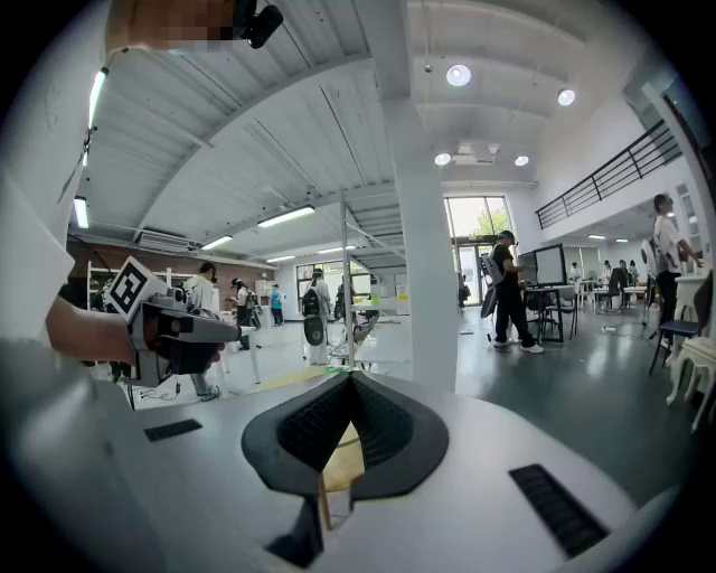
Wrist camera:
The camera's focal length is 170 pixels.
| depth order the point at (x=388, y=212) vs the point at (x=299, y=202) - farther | The point at (x=299, y=202) |
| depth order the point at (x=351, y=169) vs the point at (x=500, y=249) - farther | The point at (x=351, y=169) |
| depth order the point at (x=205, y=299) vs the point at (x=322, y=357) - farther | The point at (x=322, y=357) |
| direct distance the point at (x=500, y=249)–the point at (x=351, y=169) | 2.44 m |
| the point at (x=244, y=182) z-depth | 2.15 m |
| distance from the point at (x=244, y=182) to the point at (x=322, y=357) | 3.13 m |
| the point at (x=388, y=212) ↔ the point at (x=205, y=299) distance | 2.12 m |
